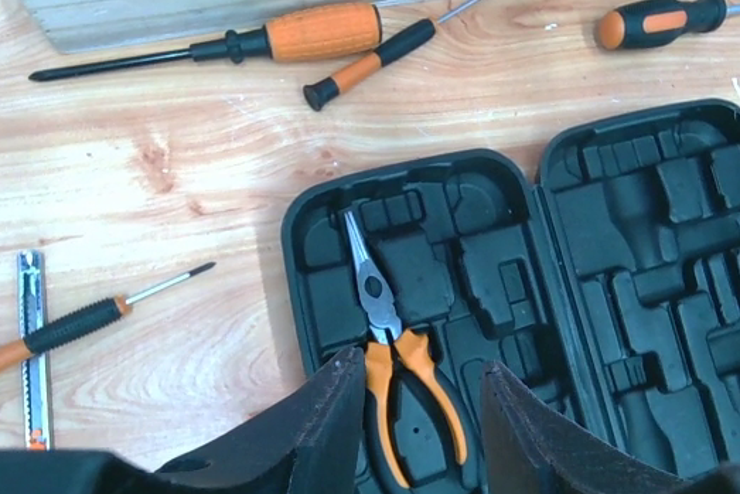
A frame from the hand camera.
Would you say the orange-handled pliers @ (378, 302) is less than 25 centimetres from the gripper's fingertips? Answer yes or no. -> Yes.
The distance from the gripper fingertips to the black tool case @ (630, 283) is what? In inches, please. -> 8.7
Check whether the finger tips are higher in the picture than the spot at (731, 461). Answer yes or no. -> Yes.
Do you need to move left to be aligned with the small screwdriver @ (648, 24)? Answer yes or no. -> No.
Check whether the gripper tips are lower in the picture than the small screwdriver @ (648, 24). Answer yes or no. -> Yes.
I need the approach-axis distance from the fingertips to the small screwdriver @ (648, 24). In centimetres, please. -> 28.4
